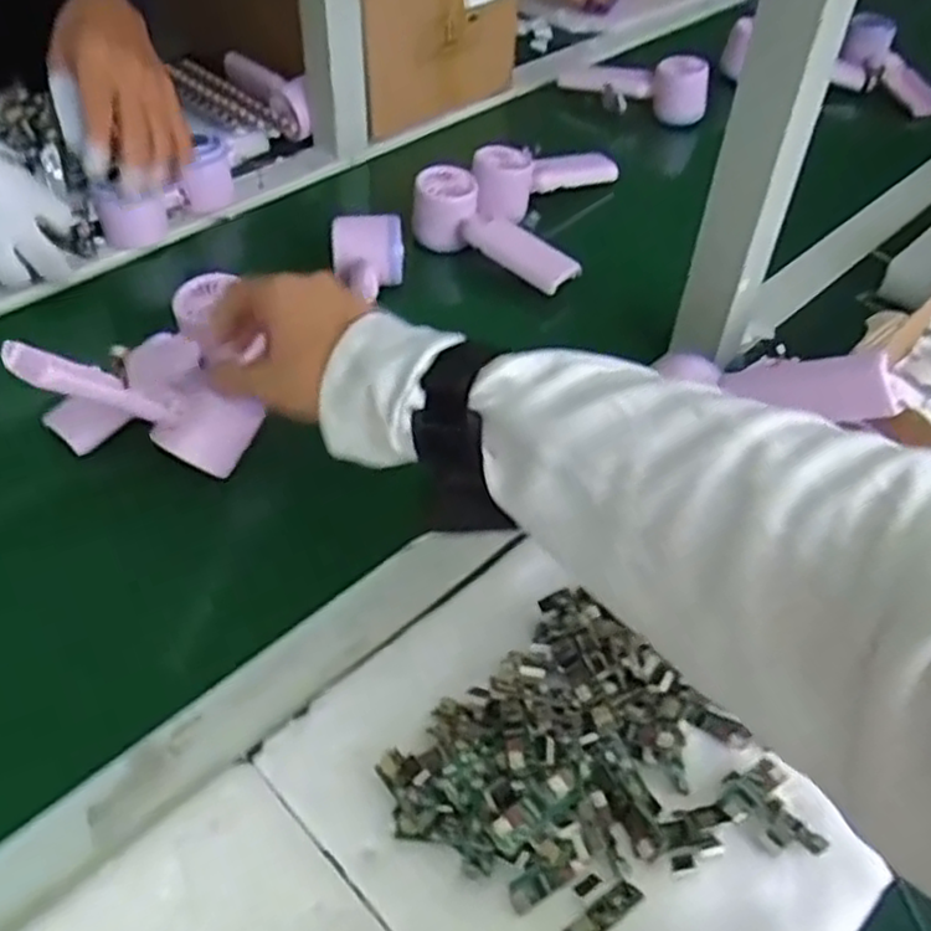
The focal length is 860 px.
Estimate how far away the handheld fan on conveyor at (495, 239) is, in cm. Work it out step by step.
Opposite edges: (415, 178), (554, 294)
Physical size ≈ 15.3 cm
Size in the image = sqrt((554 - 415)^2 + (294 - 178)^2) = 181 px
Distance from the camera = focal length * physical size / size in the image = 860 * 15.3 / 181 = 72.7 cm
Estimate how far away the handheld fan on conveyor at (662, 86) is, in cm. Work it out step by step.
Opposite edges: (557, 86), (708, 86)
Physical size ≈ 16.5 cm
Size in the image = 708 - 557 = 151 px
Distance from the camera = focal length * physical size / size in the image = 860 * 16.5 / 151 = 94.0 cm
